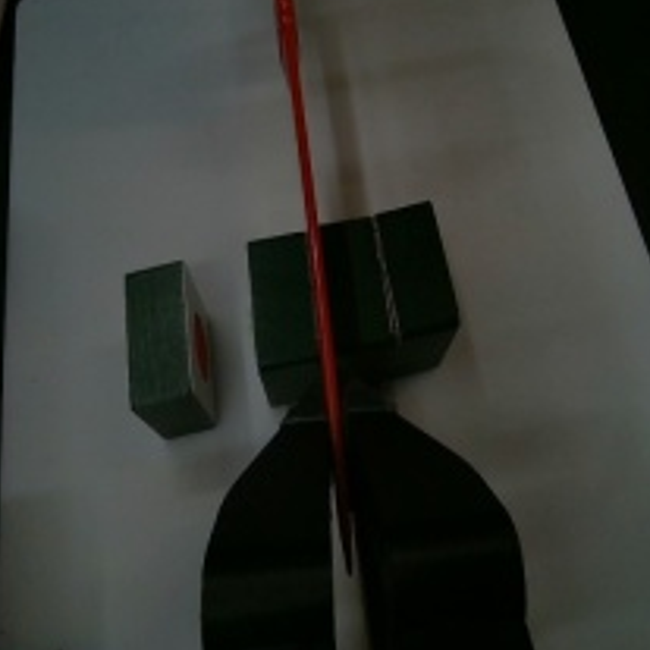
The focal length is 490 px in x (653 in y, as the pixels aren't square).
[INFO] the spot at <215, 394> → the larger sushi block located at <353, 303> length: 6.9 cm
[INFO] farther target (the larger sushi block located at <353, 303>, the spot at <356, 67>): the spot at <356, 67>
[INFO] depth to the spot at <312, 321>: 15.3 cm
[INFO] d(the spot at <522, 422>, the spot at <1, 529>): 20.3 cm
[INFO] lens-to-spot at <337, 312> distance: 16.0 cm
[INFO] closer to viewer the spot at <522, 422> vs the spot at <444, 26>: the spot at <522, 422>
